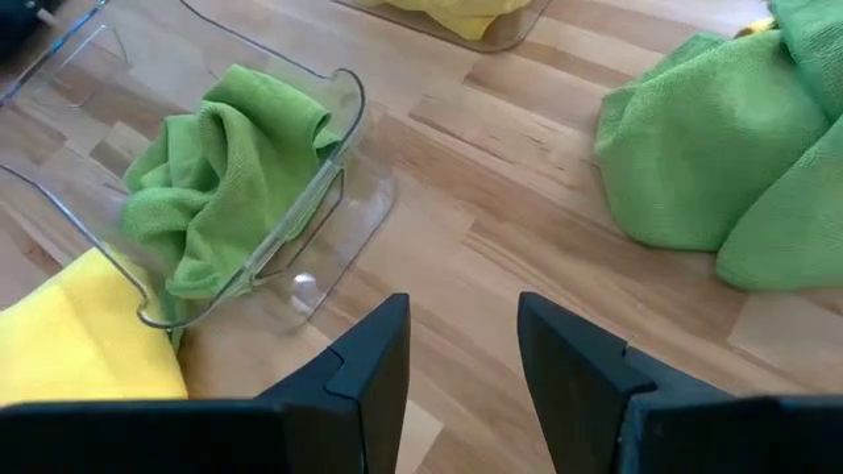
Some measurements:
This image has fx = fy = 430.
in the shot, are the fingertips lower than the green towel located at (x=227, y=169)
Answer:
yes
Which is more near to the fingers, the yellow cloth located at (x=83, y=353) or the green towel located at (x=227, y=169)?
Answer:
green towel
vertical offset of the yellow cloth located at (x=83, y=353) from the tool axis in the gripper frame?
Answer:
down 11.3 cm
